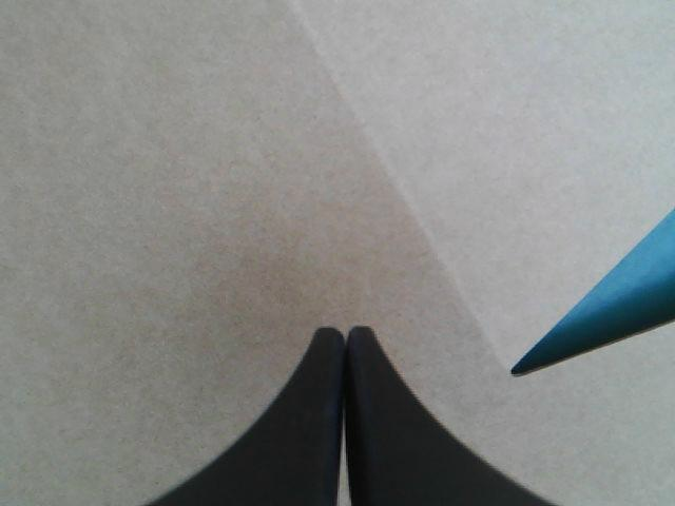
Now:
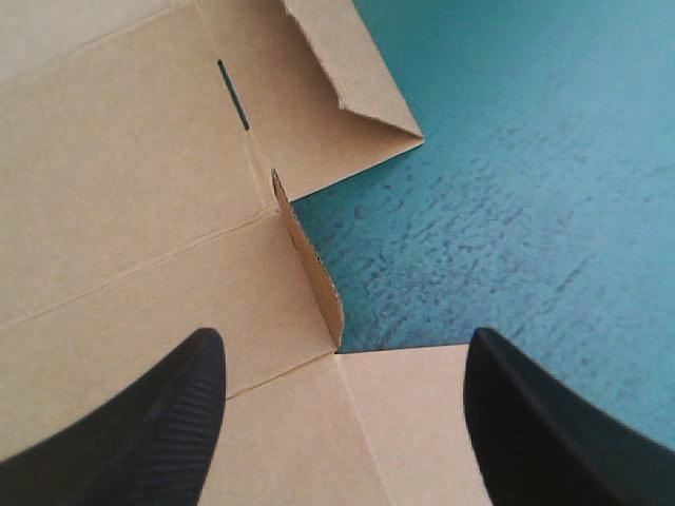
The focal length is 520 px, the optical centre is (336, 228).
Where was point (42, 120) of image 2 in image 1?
out of view
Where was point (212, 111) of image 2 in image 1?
out of view
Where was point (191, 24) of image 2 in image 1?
out of view
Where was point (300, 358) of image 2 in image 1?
out of view
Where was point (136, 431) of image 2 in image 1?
on the gripper
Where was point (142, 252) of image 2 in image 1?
out of view
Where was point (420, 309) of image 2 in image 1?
out of view
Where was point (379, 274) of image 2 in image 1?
out of view
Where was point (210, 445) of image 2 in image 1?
on the gripper
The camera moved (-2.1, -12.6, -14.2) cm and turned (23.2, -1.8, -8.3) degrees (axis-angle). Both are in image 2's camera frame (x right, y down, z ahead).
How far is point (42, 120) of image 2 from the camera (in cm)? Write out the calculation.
Match in image 1: out of view, so can't triangulate
Depth: about 37.4 cm
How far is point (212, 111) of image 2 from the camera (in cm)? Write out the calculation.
Match in image 1: out of view, so can't triangulate
Depth: about 36.1 cm
